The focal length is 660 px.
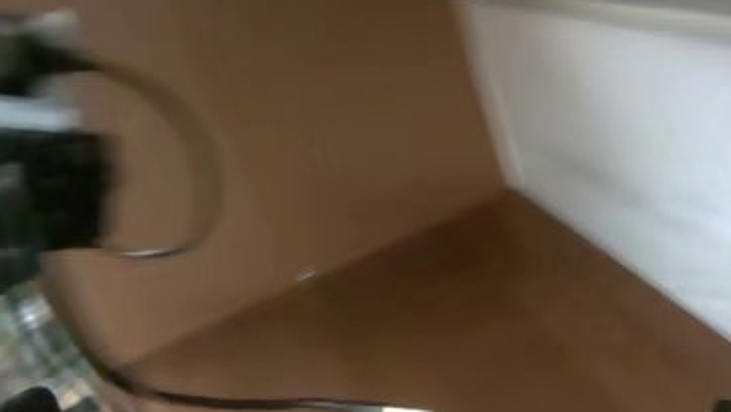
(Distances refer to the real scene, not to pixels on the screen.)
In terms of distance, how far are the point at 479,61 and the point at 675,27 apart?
1.703 feet

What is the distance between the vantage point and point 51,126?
1.249 ft

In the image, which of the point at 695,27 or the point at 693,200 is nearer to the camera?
the point at 695,27

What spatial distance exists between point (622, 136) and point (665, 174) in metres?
0.075

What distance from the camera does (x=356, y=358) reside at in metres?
0.927

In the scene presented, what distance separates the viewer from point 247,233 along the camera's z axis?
1096 millimetres

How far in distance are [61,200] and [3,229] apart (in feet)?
0.112

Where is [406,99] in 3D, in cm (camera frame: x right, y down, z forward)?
(7.0, -17.6, 108.3)

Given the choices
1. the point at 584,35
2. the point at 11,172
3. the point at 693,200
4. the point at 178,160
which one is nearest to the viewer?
the point at 11,172

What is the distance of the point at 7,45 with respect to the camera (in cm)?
35.7

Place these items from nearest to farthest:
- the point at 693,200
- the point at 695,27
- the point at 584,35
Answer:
the point at 695,27
the point at 693,200
the point at 584,35

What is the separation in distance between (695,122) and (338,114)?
573mm

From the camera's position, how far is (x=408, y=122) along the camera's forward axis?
1097 mm

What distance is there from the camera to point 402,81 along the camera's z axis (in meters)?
1.069

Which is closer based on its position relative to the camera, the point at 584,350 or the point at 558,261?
the point at 584,350

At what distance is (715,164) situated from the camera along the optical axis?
62.0 cm

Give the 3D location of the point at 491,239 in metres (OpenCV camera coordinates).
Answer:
(0.208, 0.054, 1.072)

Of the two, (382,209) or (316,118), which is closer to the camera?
(316,118)

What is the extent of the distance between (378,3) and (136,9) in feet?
1.168

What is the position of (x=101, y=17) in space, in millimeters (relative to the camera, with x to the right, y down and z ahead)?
(-367, -264, 922)

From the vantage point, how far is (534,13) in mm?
844

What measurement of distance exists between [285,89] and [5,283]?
25.79 inches

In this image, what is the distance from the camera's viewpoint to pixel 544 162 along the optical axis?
103.7 cm
